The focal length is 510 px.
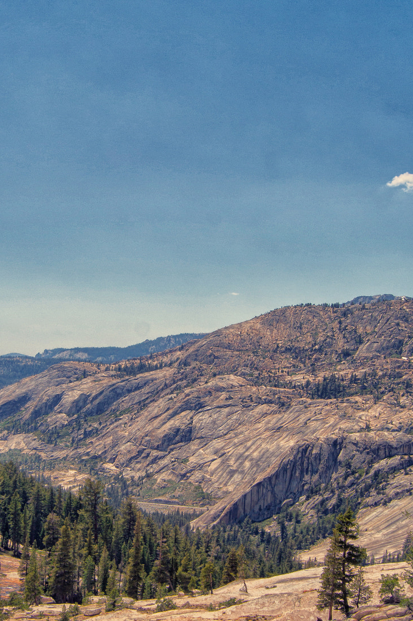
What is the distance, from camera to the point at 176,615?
58.3 m

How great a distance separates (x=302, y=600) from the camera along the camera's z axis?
65742mm

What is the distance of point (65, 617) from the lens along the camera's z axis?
181 ft

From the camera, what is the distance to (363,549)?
4700 cm

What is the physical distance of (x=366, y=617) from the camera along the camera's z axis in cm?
4037

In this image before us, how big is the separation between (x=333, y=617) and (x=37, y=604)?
1734 inches

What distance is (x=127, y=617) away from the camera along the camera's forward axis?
57.7 meters

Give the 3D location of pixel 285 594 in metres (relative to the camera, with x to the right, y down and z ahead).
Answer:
(10.14, 38.92, 69.01)

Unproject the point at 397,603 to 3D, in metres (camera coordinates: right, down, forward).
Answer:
(15.87, 25.34, 44.78)

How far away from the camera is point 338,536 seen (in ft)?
154

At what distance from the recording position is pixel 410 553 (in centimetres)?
3394

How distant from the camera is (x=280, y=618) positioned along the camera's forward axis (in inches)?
2232

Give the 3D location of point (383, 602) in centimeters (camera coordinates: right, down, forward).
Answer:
(1584, 2732, 4822)
